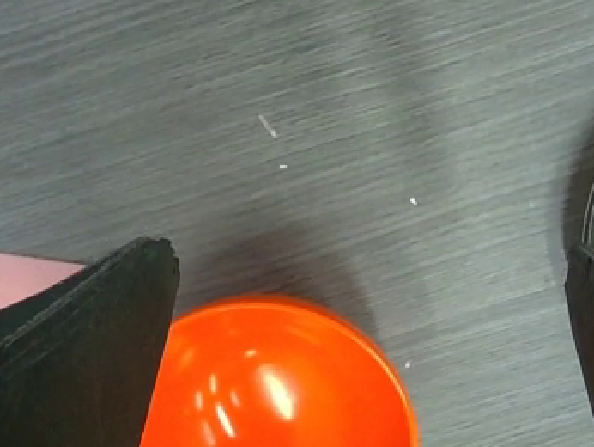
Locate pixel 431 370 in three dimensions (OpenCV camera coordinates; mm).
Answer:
(59, 64, 295)

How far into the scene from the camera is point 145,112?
10.94 inches

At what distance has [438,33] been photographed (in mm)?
258

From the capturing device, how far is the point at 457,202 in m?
0.28

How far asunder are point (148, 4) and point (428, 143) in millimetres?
123

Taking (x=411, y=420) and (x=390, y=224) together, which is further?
(x=390, y=224)

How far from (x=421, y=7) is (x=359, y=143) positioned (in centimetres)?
5.9

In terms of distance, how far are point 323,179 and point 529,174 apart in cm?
8.5

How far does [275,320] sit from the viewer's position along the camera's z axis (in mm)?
253

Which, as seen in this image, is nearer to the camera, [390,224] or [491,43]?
[491,43]

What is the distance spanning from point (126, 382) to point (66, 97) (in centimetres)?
18.1

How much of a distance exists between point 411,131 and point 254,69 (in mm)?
67

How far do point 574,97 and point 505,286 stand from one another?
0.08 metres

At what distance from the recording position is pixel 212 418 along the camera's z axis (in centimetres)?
27.1

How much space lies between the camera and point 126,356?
12.7cm

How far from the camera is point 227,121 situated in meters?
0.28

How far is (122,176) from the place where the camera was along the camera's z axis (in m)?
0.28

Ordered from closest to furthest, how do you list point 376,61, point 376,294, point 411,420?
point 411,420 < point 376,61 < point 376,294

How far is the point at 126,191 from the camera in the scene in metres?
0.29

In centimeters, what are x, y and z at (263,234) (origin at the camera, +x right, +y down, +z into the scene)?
(-1.3, 0.4, 28.6)

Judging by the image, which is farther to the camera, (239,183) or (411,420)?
(239,183)

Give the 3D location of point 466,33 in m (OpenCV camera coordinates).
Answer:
(0.067, -0.075, 0.257)

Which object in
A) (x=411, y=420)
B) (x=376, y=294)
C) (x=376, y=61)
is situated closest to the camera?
(x=411, y=420)
